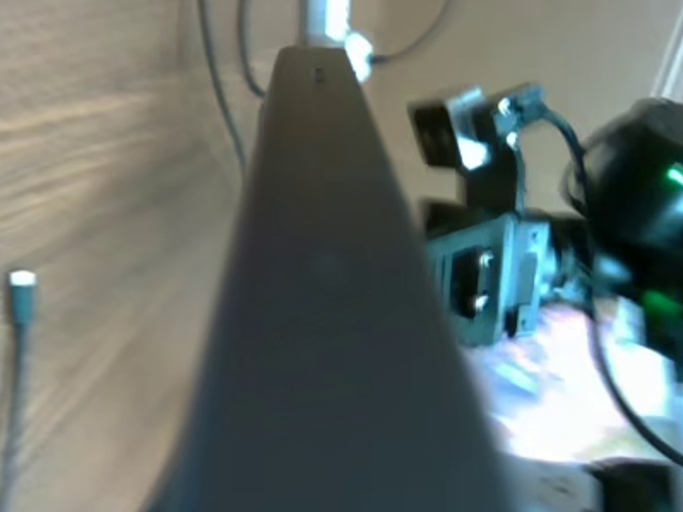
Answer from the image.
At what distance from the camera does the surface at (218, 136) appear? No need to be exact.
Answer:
45 cm
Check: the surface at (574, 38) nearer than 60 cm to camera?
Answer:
no
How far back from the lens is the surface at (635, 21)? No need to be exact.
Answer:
86 cm
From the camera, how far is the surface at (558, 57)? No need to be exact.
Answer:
90 cm
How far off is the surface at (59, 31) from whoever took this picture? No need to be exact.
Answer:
26 cm
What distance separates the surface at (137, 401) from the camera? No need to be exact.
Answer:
42 cm
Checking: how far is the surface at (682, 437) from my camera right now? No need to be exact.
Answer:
39 cm
